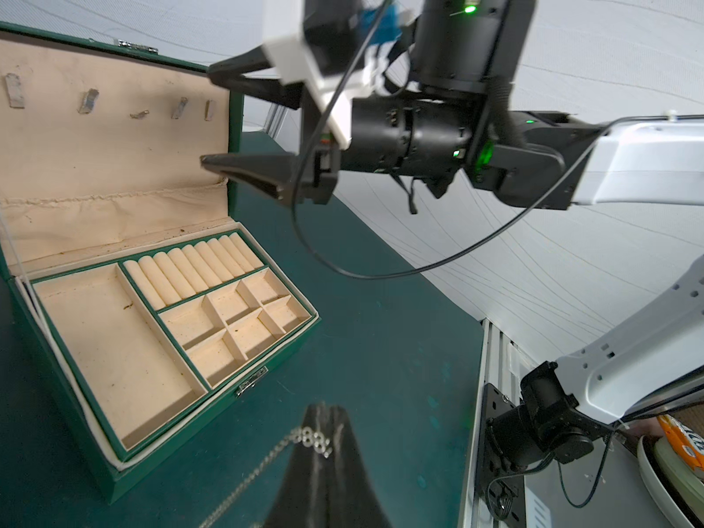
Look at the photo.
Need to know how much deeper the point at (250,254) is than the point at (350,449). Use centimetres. 29.4 centimetres
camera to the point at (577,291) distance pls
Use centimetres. 64.2 centimetres
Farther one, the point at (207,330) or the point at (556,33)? the point at (556,33)
